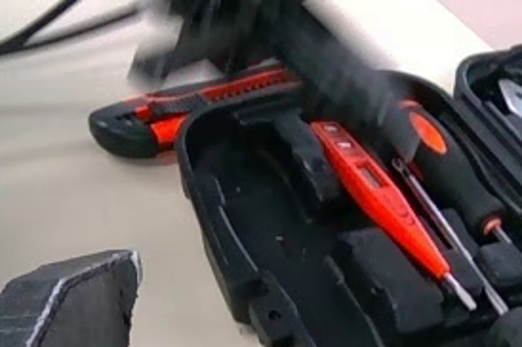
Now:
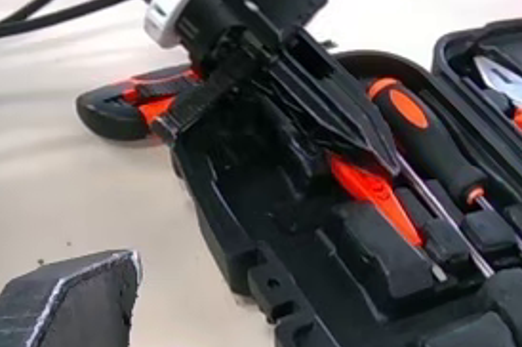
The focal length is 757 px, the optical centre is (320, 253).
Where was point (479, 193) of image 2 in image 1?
[496, 224]
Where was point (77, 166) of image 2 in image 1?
[83, 180]
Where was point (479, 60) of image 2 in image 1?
[503, 83]
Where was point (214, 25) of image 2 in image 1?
moved
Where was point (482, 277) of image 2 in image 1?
[496, 313]
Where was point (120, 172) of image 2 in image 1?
[128, 189]
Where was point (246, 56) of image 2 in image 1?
moved
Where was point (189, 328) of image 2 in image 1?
out of view
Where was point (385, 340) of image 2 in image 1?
out of view
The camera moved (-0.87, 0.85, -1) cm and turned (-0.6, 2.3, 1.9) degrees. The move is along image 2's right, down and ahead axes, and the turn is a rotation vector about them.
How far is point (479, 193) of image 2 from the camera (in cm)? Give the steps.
Same point in image 1: (496, 224)
Lens distortion: small
Without the rotation = (496, 224) rotated by (0.6, -2.3, -1.9) degrees = (463, 211)
Shift in y = 211 - 193 = 18 px
Pixels from centre = 211 - 253 = -42 px
Depth = (focal length * move down - pixels from centre * move ahead) / shift = (757 * 0.85 - (-42) * (-1)) / 18 = (643.45 - 42) / 18 = 601.45 / 18 = 33.4 cm
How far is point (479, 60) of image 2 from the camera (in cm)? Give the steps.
Same point in image 1: (503, 83)
Lens distortion: small
Without the rotation = (503, 83) rotated by (0.6, -2.3, -1.9) degrees = (466, 71)
Shift in x = 466 - 479 = -13 px
Pixels from centre = 466 - 320 = 146 px
Depth = (focal length * move right - pixels from centre * move ahead) / shift = (757 * (-0.87) - 146 * (-1)) / (-13) = (-658.59 - (-146)) / (-13) = -512.59 / (-13) = 39.4 cm
